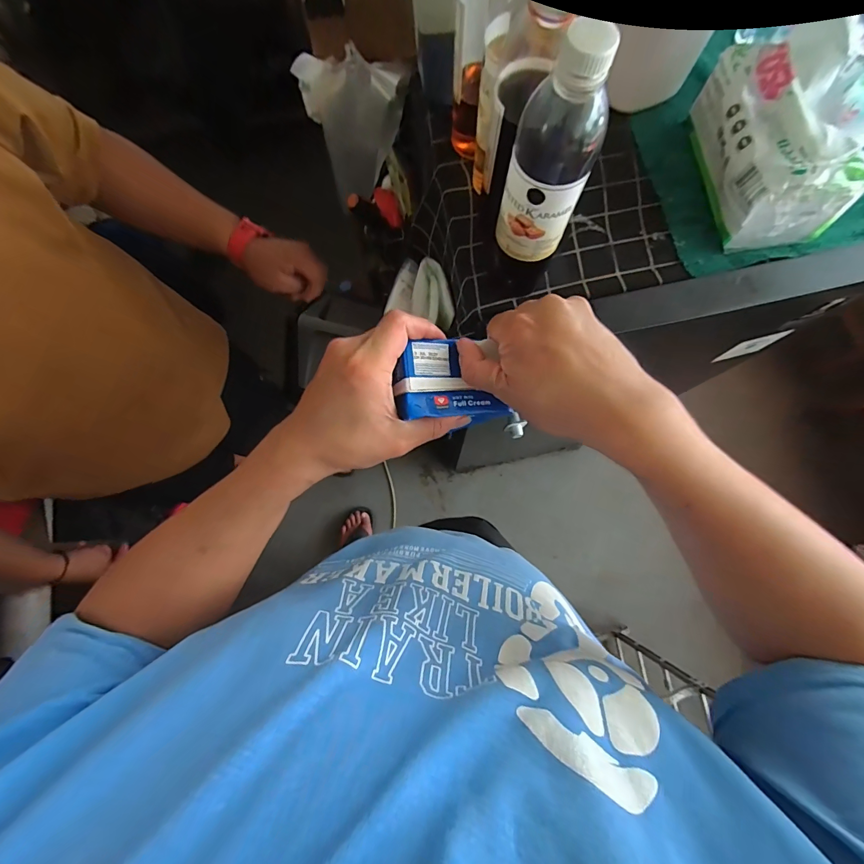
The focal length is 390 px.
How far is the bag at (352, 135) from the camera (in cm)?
68.6
